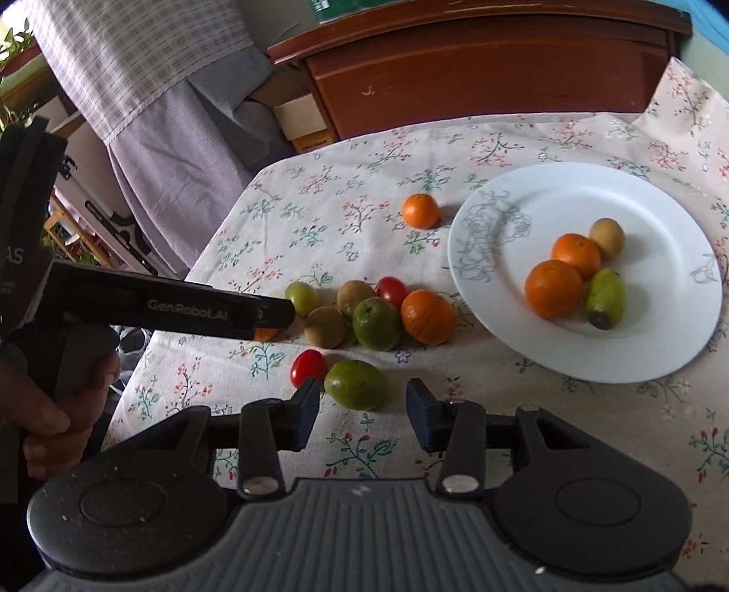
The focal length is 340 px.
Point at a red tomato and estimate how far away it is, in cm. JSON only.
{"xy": [310, 364], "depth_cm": 20.2}
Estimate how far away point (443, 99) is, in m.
0.33
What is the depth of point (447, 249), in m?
0.24
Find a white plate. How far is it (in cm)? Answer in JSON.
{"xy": [507, 227], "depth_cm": 22.9}
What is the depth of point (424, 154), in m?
0.34
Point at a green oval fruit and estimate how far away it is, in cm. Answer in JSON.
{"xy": [305, 298], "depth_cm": 23.9}
